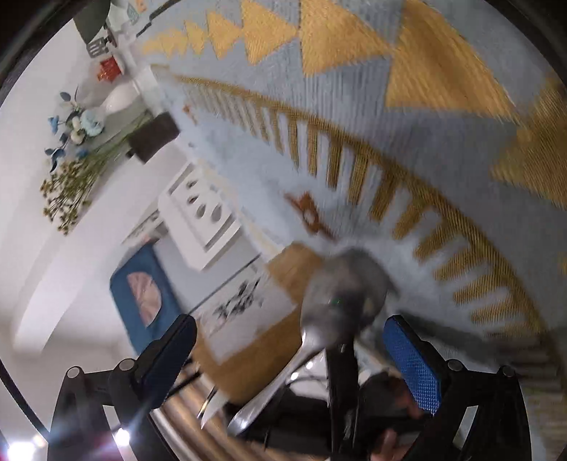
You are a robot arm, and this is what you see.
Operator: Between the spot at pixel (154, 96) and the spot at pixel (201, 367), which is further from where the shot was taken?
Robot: spot at pixel (154, 96)
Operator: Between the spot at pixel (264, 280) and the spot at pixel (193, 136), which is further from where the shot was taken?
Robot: spot at pixel (193, 136)
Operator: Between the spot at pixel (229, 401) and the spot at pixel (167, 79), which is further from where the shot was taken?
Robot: spot at pixel (167, 79)
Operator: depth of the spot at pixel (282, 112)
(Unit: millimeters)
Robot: 79
